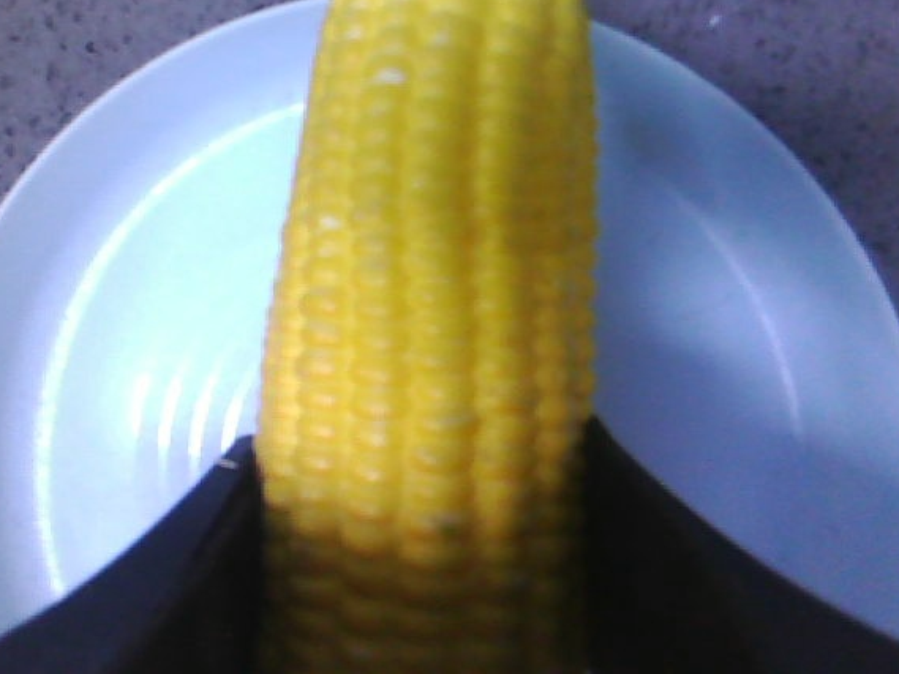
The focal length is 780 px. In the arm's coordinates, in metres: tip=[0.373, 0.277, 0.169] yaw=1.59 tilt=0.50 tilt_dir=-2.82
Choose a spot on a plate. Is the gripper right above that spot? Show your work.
Plate: at (92, 373)
Going straight down, the gripper lands at: (425, 490)
Gap right in the picture ≈ -0.077 m
Gap up in the picture ≈ 0.018 m
Picture right, in the arm's axes = (cos(yaw), sin(yaw)) = (cos(1.59), sin(1.59)) = (-0.019, 1.000)
Picture up, in the arm's axes = (-sin(yaw), cos(yaw)) = (-1.000, -0.019)
Move = gap right * picture right + gap up * picture up = -0.077 * (-0.019, 1.000) + 0.018 * (-1.000, -0.019) = (-0.017, -0.077) m
Target = tip + move = (0.373, 0.277) + (-0.017, -0.077) = (0.356, 0.200) m
Length of the move = sqrt((-0.017)^2 + (-0.077)^2) = 0.079 m
Lined up (within 0.02 m)? 0.079 >= 0.02, so no
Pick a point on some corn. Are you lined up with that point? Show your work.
Corn: at (430, 359)
Going straight down, the gripper lands at: (425, 490)
Gap right in the picture ≈ 0.004 m
Gap up in the picture ≈ 0.019 m
Picture right, in the arm's axes = (cos(yaw), sin(yaw)) = (cos(1.59), sin(1.59)) = (-0.019, 1.000)
Picture up, in the arm's axes = (-sin(yaw), cos(yaw)) = (-1.000, -0.019)
Move = gap right * picture right + gap up * picture up = 0.004 * (-0.019, 1.000) + 0.019 * (-1.000, -0.019) = (-0.019, 0.004) m
Target = tip + move = (0.373, 0.277) + (-0.019, 0.004) = (0.354, 0.281) m
Length of the move = sqrt((-0.019)^2 + 0.004^2) = 0.019 m
Lined up (within 0.02 m)? 0.019 < 0.02, so yes
